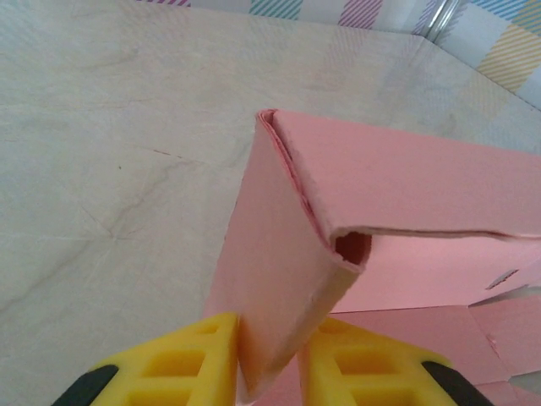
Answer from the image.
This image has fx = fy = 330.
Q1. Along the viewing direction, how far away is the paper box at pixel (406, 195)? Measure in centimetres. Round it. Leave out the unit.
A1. 7

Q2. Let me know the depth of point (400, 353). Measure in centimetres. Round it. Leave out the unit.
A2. 7

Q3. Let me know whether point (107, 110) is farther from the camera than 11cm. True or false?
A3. true

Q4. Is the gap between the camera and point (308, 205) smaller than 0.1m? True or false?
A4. true

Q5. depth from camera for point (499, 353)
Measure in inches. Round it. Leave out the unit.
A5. 7

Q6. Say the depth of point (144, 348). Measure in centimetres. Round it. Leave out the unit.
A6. 7

